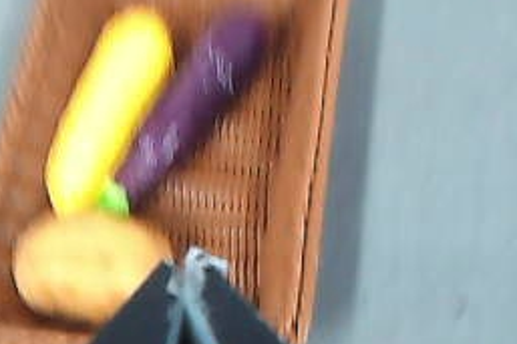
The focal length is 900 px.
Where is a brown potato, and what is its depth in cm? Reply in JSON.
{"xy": [83, 264], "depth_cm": 47.3}
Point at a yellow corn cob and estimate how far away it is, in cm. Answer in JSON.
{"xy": [107, 105], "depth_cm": 53.9}
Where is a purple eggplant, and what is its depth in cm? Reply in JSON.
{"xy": [196, 101], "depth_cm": 53.4}
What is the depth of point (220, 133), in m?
0.571
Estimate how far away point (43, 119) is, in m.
0.554
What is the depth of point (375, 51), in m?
0.599
